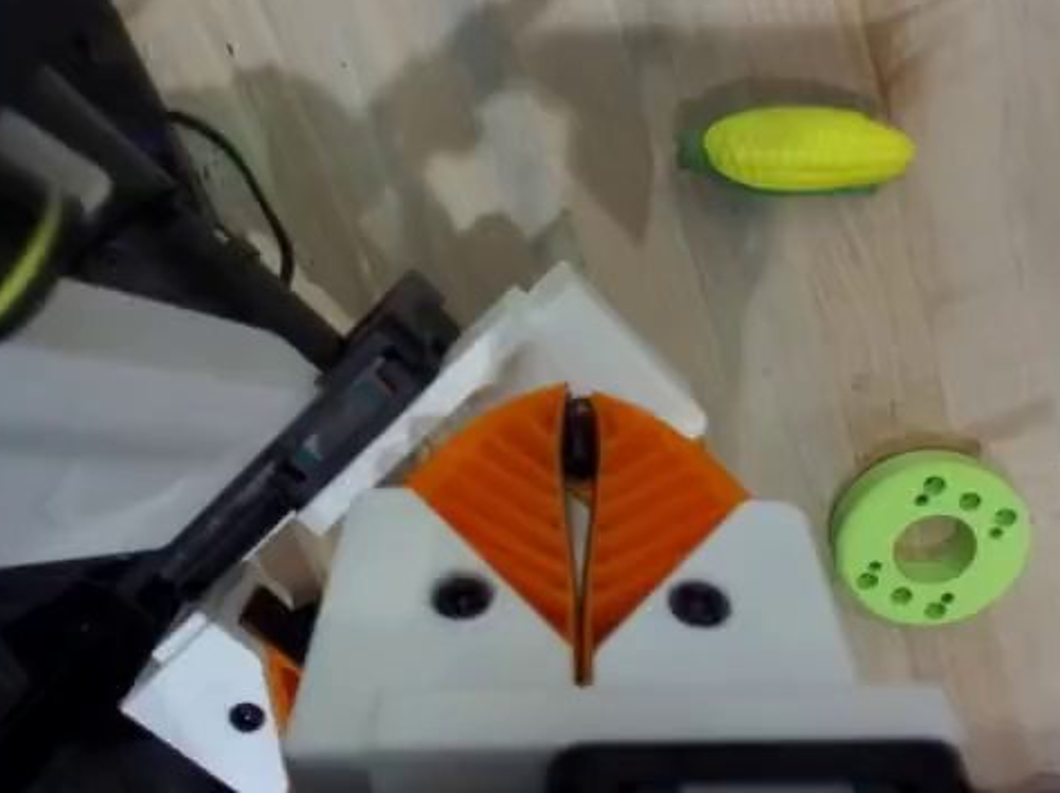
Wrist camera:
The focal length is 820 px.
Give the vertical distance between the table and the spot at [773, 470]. Its height is 0.000 m.
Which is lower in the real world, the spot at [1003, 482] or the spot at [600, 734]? The spot at [1003, 482] is lower.
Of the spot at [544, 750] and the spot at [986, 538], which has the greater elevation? The spot at [544, 750] is higher.
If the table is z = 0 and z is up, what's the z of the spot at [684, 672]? Its height is 0.283 m.
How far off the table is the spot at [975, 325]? It's 0.000 m up.
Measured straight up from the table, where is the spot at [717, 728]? It's 0.292 m up.
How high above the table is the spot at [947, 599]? Its height is 0.018 m.
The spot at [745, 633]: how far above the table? Its height is 0.278 m.
